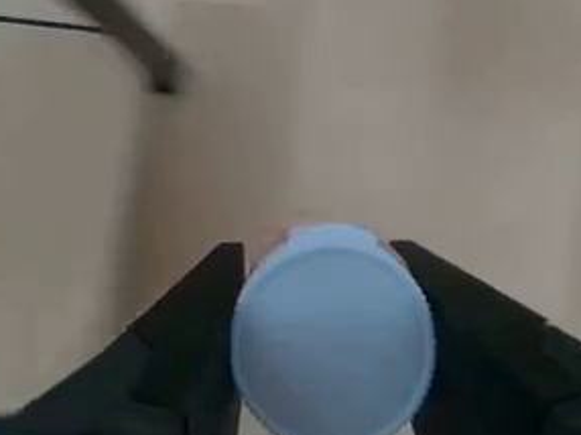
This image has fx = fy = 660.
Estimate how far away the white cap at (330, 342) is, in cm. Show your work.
Actual size ≈ 2.6 cm
Edges: (257, 269), (408, 420)
Apparent size = √((408 - 257)² + (420 - 269)²) = 214 px
Distance from the camera = focal length × actual size / apparent size = 660 × 2.6 / 214 = 8.0 cm
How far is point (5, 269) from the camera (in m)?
0.18
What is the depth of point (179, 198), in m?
0.22
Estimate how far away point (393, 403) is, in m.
0.08
